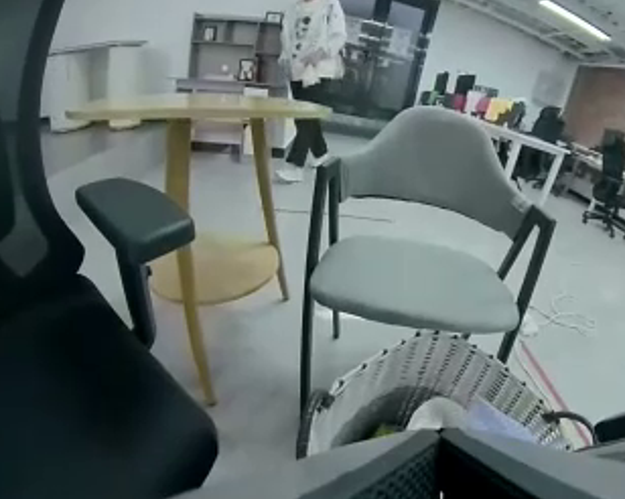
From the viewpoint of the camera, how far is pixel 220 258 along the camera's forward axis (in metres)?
0.931

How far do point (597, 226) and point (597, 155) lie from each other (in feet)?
4.900

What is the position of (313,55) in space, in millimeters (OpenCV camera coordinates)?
(-75, -1460, 2223)

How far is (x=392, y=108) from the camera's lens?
4.788m

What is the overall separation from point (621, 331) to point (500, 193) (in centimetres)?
128.6

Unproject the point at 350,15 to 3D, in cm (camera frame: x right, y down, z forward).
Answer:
(31.2, -361.3, 423.7)

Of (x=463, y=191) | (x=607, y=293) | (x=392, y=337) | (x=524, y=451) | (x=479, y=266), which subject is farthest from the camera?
(x=607, y=293)

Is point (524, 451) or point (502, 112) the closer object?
point (524, 451)

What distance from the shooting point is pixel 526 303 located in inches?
21.02

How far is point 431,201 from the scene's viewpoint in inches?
31.72

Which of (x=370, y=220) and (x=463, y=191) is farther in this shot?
(x=370, y=220)

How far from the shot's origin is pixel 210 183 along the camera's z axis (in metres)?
2.396

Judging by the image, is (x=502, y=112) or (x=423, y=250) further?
(x=502, y=112)

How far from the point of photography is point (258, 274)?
0.867 metres

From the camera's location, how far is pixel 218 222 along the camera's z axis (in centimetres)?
184.0

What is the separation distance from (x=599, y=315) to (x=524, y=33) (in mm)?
5218

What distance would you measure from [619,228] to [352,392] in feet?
13.342

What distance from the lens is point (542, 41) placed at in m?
3.745

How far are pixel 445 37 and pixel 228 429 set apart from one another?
216.90 inches

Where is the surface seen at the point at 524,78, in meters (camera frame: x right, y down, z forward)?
(3.361, -3.134, 4.081)

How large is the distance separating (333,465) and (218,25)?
3.427 meters

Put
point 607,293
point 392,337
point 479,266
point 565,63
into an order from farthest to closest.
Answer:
point 565,63
point 607,293
point 392,337
point 479,266

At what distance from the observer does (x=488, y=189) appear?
69.1 centimetres
